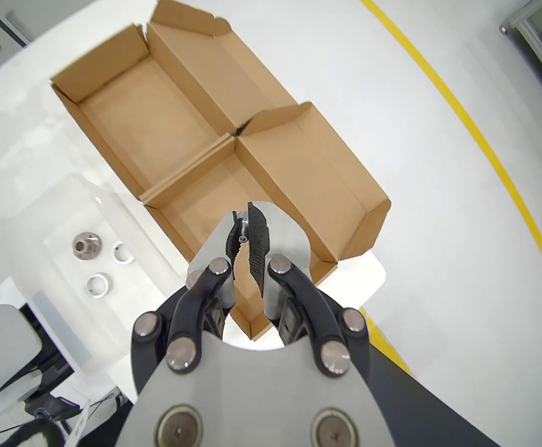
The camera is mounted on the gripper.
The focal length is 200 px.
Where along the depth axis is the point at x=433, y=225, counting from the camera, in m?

Somewhere near 1.239m.

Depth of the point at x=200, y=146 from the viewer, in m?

It's 0.447m away.

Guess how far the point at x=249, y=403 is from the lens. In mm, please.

The depth is 49mm.

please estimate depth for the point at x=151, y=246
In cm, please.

It's 41.8cm away.

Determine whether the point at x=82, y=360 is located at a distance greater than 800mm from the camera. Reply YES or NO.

NO

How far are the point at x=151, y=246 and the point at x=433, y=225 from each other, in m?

roughly 1.562m

